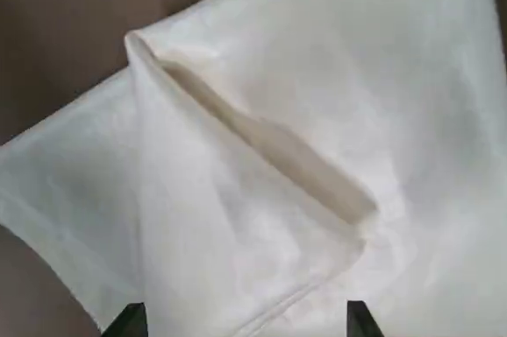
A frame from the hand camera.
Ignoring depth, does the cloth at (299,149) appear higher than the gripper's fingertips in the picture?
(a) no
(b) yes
(b) yes
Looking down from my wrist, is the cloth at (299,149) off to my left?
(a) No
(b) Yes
(a) No
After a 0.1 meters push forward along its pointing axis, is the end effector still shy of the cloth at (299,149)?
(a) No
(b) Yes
(a) No
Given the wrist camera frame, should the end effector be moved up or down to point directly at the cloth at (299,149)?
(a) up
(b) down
(a) up
